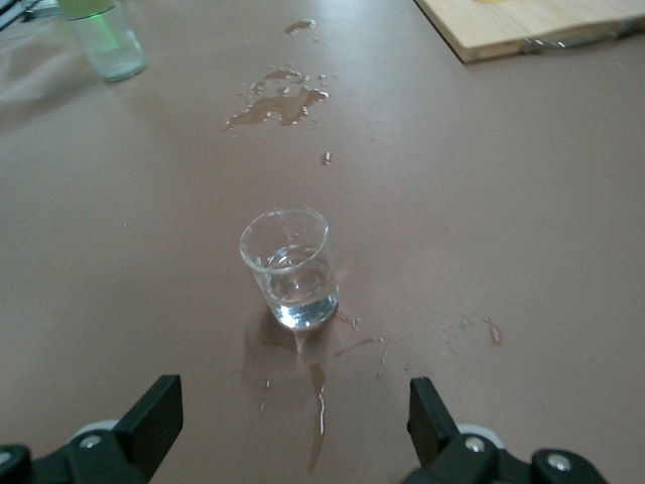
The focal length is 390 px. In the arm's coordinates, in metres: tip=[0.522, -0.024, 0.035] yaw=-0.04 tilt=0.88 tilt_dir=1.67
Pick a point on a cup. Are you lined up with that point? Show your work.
Cup: at (283, 244)
Spot straight below the gripper: (319, 421)
Offset right in the image ≈ -0.025 m
Offset up in the image ≈ 0.126 m
Image right, in the arm's axes = (cos(yaw), sin(yaw)) = (cos(-0.04), sin(-0.04)) = (0.999, -0.040)
Image up, in the arm's axes = (-sin(yaw), cos(yaw)) = (0.040, 0.999)
Move = offset right × image right + offset up × image up = -0.025 × (0.999, -0.040) + 0.126 × (0.040, 0.999) = (-0.020, 0.127) m
Goal = tip + move = (0.522, -0.024) + (-0.020, 0.127) = (0.502, 0.103) m
Distance to move = √((-0.020)² + 0.127²) = 0.129 m
Lined up (within 0.02 m)? 0.129 ≥ 0.02, so no
